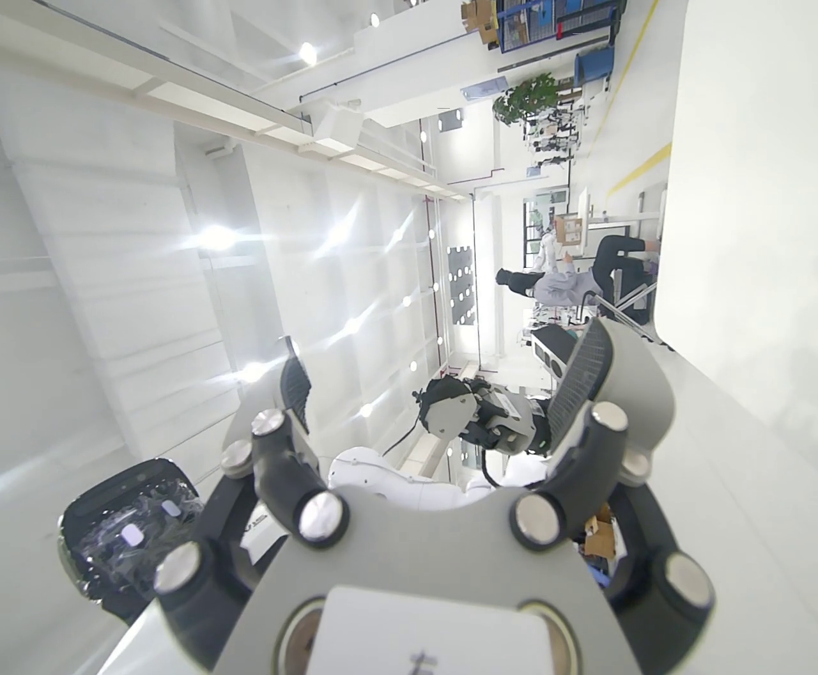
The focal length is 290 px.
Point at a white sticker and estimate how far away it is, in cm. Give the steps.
Position in the image: (367, 631)
Edge pixels: (319, 630), (547, 630)
Span in the image = 547 - 319 = 228 px
True span ≈ 3.4 cm
Distance from the camera = focal length * true span / span in the image = 290 * 3.4 / 228 = 4.3 cm
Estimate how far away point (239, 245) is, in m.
4.814
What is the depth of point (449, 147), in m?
7.295
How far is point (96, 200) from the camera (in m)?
3.742
